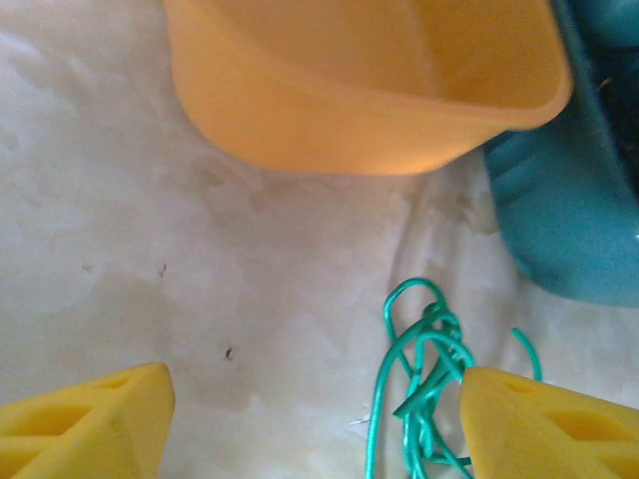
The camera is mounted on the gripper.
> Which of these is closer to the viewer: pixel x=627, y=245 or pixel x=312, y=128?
It looks like pixel x=312, y=128 is nearer.
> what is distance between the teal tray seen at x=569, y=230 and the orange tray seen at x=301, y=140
approx 0.117 m
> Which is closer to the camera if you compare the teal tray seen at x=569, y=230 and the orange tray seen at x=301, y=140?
The orange tray.
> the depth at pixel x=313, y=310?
Depth: 0.152 m.
